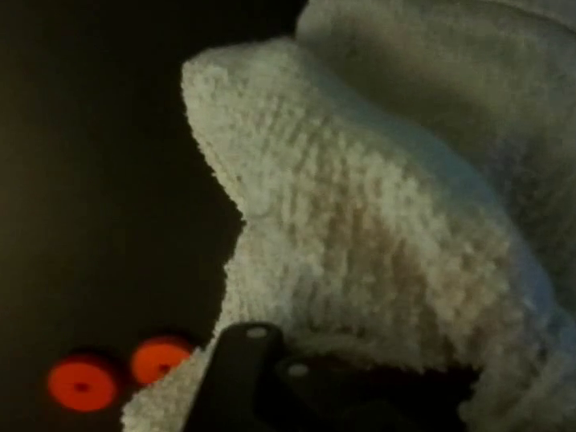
In the actual world, the cloth near (370, 211) is how far from the point at (6, 331) in inches? Just the number. -> 11.6
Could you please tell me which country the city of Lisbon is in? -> Lisbon is in Portugal.
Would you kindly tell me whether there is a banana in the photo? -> No, there is no banana in view.
depth of the point at (10, 202)
Answer in inches. Just the number. -> 12.4
Along the viewing direction, how far away is the cloth near (370, 211) in inches? Just the number. -> 4.7
Which sits in front relative to the camera, the point at (443, 78) or the point at (512, 290)? -> point at (512, 290)
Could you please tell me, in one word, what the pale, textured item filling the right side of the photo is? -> Cloth
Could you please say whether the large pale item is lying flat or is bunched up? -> Bunched up
